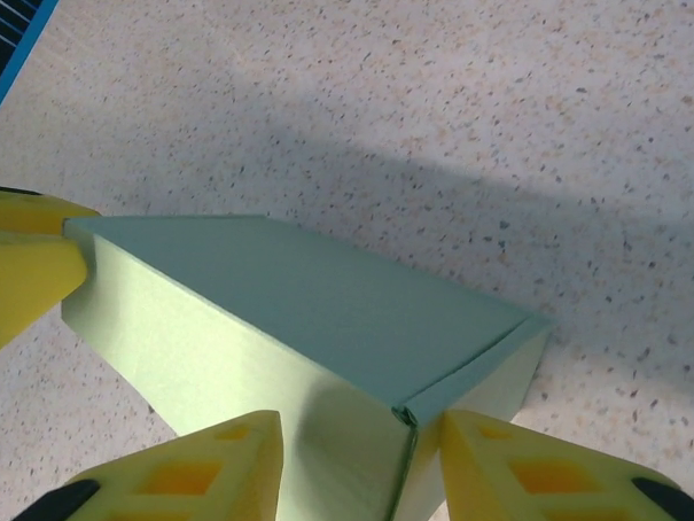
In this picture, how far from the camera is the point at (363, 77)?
0.264m from the camera.

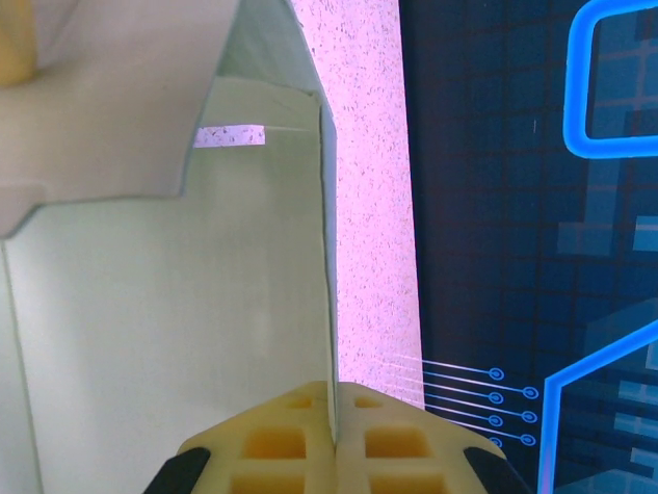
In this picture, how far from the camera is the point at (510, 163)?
0.408m from the camera.

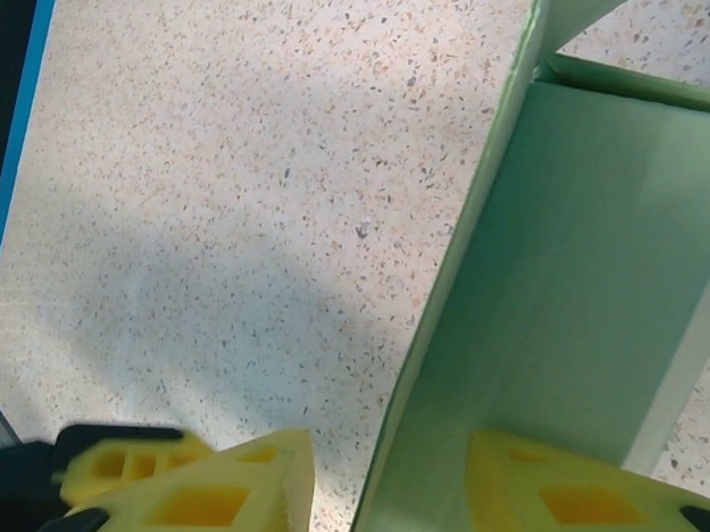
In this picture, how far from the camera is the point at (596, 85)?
0.088m from the camera.

